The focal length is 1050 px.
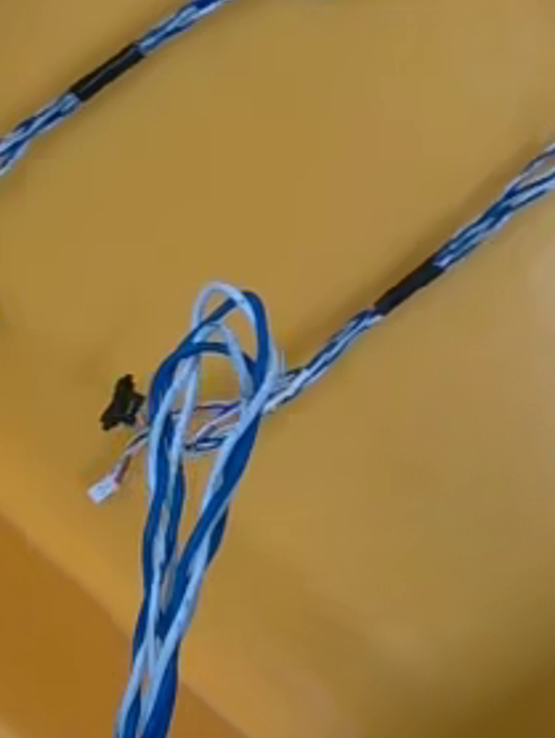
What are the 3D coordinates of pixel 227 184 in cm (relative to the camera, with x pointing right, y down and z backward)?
(-1.3, -4.6, -26.3)

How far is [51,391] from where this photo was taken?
0.281 meters

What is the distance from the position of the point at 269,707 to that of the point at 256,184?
15.9cm

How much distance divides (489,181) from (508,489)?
0.086 m

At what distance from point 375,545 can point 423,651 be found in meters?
0.039

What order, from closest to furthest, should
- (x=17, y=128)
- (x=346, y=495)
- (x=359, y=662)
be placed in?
1. (x=17, y=128)
2. (x=346, y=495)
3. (x=359, y=662)

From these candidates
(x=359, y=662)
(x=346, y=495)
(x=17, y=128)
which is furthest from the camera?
(x=359, y=662)

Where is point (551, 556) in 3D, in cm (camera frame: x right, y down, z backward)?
(7.5, 5.2, -30.7)

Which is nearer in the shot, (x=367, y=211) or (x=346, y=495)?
(x=367, y=211)

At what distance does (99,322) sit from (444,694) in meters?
0.153

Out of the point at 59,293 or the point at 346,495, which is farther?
the point at 346,495

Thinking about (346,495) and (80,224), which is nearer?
(80,224)

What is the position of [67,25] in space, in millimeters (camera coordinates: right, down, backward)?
(-51, -83, -247)

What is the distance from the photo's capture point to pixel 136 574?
0.304m

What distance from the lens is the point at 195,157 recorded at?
260 mm

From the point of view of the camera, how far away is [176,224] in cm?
26.6

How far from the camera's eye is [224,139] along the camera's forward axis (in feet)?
0.850

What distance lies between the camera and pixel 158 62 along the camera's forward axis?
251 millimetres

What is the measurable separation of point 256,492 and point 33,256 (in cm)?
9.0

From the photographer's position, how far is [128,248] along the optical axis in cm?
26.8

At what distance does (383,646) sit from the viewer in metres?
0.316

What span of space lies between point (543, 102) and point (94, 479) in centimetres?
15.2

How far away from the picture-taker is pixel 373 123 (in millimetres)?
260
